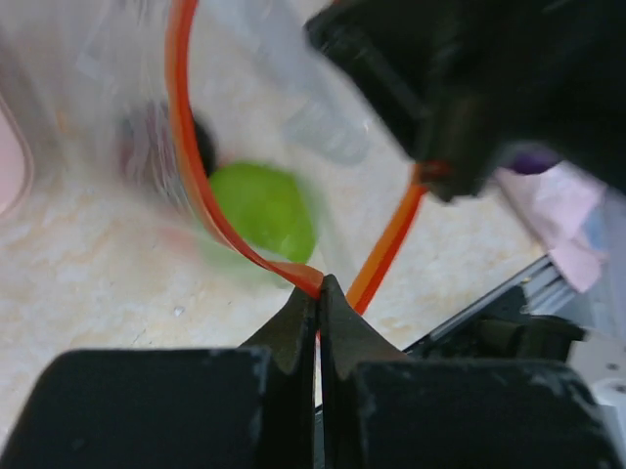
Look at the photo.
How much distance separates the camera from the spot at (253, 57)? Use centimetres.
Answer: 38.2 cm.
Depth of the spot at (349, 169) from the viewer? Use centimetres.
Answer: Roughly 43.3 cm.
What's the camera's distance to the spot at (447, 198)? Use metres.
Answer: Roughly 0.121 m from the viewpoint.
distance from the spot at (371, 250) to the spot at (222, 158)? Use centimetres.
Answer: Close to 19.6 cm.
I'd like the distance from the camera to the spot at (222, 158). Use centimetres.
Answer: Depth: 37.0 cm.
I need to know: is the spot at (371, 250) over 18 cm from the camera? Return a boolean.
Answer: True
